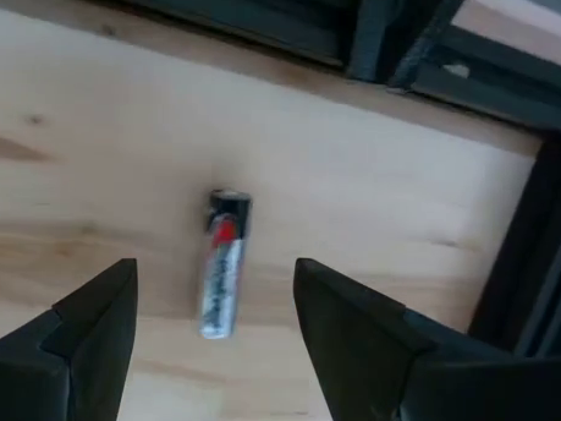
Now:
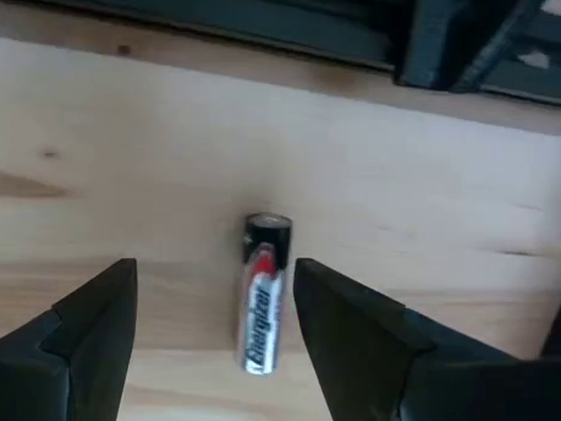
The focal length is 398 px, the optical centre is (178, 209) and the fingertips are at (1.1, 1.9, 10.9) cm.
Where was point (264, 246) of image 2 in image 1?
[226, 216]
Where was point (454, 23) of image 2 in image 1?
[389, 29]
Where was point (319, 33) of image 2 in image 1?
[280, 28]
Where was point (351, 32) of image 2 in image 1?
[308, 29]
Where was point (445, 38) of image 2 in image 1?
[382, 39]
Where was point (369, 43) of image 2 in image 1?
[322, 40]
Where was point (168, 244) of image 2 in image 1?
[136, 212]
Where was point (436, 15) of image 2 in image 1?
[375, 18]
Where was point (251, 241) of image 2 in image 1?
[213, 212]
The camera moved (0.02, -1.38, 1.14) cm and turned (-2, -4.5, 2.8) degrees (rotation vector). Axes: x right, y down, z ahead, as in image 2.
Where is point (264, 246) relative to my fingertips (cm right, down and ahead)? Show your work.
Match in image 1: (226, 216)
Lens distortion: small
With the camera's turn undone = (226, 216) rotated by (2, 4.5, -2.8) degrees = (258, 199)
Disparity in y = 199 − 246 = -47 px
Pixels from centre = 199 − 209 = -10 px
Depth = (focal length × move down − pixels from centre × move ahead) / disparity = (398 × (-1.38) − (-10) × 1.14) / (-47) = (-549.24 − (-11.4)) / (-47) = -537.84 / (-47) = 11.4 cm
Right of the camera = (x − centre x) × depth / focal length = (264 − 178) × 11.4 / 398 = 2.5 cm
Down from the camera = (y − centre y) × depth / focal length = (246 − 209) × 11.4 / 398 = 1.1 cm
From the fingertips = (right, down, depth) − fingertips = (2.5, 1.1, 11.4) − (1.1, 1.9, 10.9) = (1.4, -0.8, 0.5) cm
Between the fingers? maybe
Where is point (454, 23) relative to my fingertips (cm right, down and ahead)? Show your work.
Match in image 1: (389, 29)
Lens distortion: small
With the camera's turn undone = (389, 29) rotated by (2, 4.5, -2.8) degrees = (425, -8)
Disparity in y = -8 − 23 = -31 px
Pixels from centre = -8 − 209 = -217 px
Depth = (focal length × move down − pixels from centre × move ahead) / disparity = (398 × (-1.38) − (-217) × 1.14) / (-31) = (-549.24 − (-247.38)) / (-31) = -301.86 / (-31) = 9.7 cm
Right of the camera = (x − centre x) × depth / focal length = (454 − 178) × 9.7 / 398 = 6.7 cm
Down from the camera = (y − centre y) × depth / focal length = (23 − 209) × 9.7 / 398 = -4.5 cm
From the fingertips = (right, down, depth) − fingertips = (6.7, -4.5, 9.7) − (1.1, 1.9, 10.9) = (5.6, -6.4, -1.2) cm
Between the fingers? no
